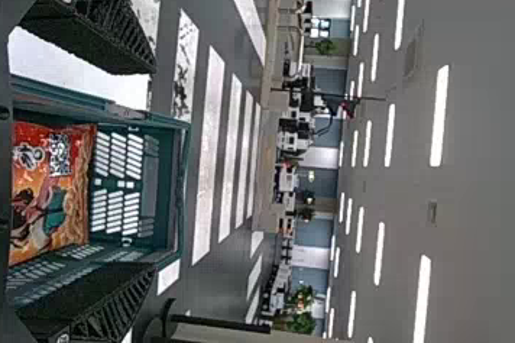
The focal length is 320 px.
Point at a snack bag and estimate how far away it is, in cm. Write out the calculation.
Position in the image: (52, 151)
Opposite edges: (51, 249), (54, 129)
Size in the image = sqrt((54 - 51)^2 + (249 - 129)^2) = 120 px
Real size ≈ 14.3 cm
Distance from the camera = focal length * real size / size in the image = 320 * 14.3 / 120 = 38.1 cm
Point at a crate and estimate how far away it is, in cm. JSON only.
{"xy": [141, 146], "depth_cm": 47.0}
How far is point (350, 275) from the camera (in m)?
9.321
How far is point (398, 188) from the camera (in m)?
5.518
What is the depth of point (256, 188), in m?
6.794
